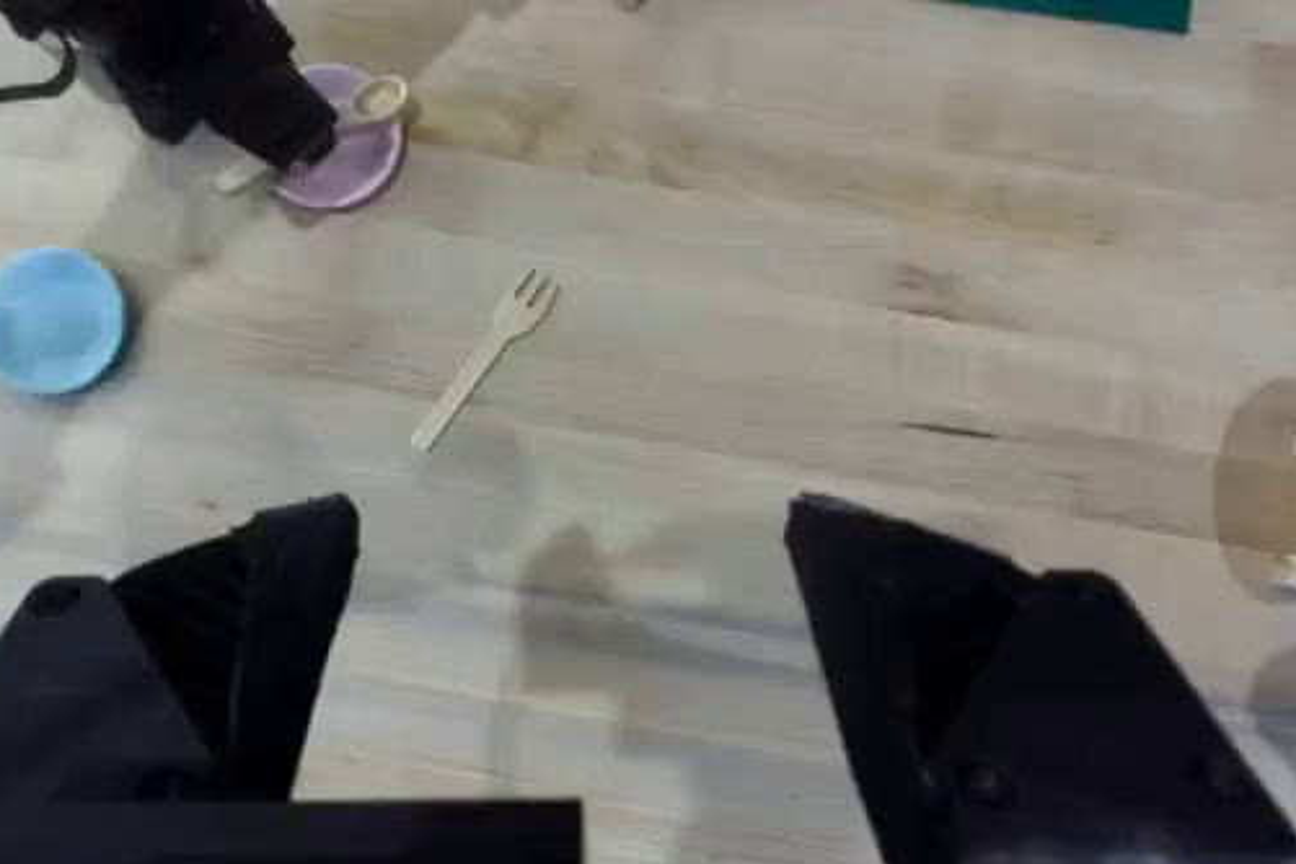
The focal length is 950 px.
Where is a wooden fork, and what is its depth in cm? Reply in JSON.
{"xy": [523, 306], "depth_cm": 49.4}
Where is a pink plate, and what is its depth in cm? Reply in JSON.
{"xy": [353, 177], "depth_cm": 50.1}
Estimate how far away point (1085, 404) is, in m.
0.489
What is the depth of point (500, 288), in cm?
50.1
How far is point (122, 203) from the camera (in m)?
0.510
